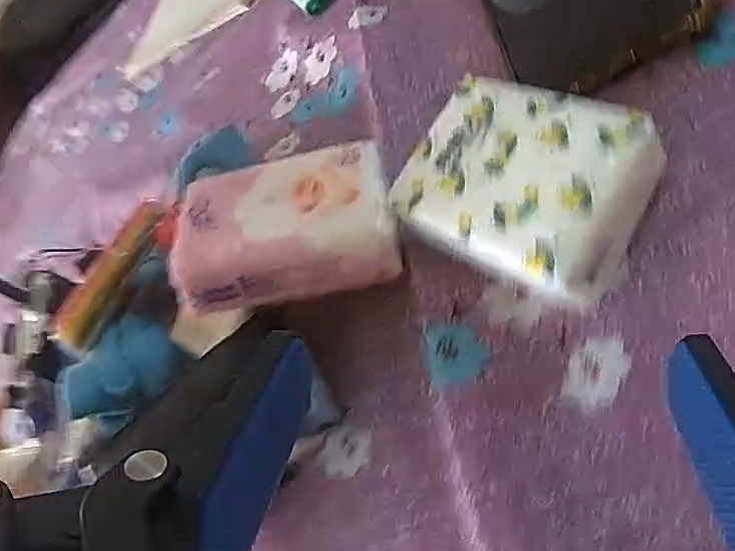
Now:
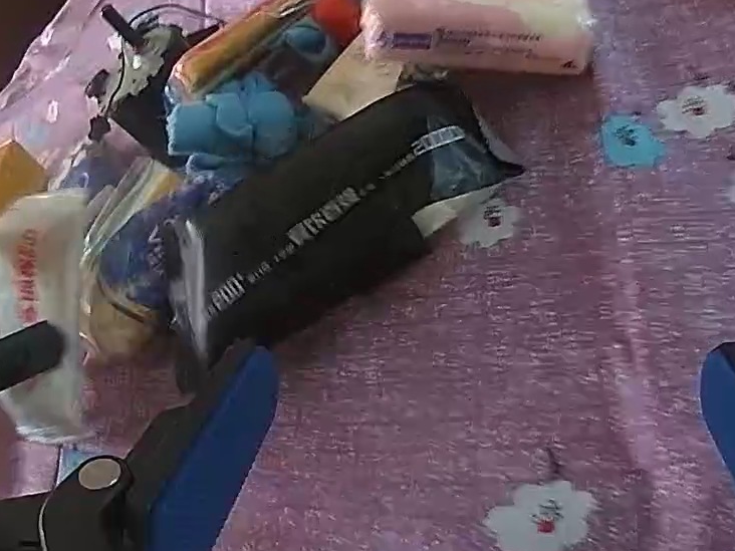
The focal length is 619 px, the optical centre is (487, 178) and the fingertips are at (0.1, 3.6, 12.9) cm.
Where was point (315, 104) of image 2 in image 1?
[177, 342]
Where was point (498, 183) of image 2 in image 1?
[341, 416]
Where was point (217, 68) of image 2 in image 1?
[91, 322]
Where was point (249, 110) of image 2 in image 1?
[129, 357]
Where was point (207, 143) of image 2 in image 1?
[99, 406]
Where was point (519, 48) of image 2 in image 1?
[324, 274]
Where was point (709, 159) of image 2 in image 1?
[538, 351]
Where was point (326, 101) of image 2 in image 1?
[187, 340]
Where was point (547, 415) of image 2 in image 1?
out of view
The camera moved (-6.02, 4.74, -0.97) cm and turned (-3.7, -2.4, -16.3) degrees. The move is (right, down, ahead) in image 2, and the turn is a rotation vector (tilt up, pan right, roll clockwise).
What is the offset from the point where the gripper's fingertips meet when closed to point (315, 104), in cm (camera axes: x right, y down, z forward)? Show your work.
Match in image 1: (177, 342)
Lens distortion: too large to triangulate
Estimated depth ≈ 24.9 cm
Right of the camera ≈ -7.1 cm
Down from the camera ≈ -3.1 cm
Offset = (right, down, depth) - fingertips = (-7.1, -3.1, 24.9) - (0.1, 3.6, 12.9) = (-7.2, -6.7, 12.0) cm
Between the fingers? no
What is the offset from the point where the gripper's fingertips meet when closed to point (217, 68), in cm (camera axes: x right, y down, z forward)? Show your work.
Match in image 1: (91, 322)
Lens distortion: too large to triangulate
Estimated depth ≈ 25.1 cm
Right of the camera ≈ -11.9 cm
Down from the camera ≈ -4.8 cm
Offset = (right, down, depth) - fingertips = (-11.9, -4.8, 25.1) - (0.1, 3.6, 12.9) = (-12.0, -8.4, 12.2) cm
Between the fingers? no
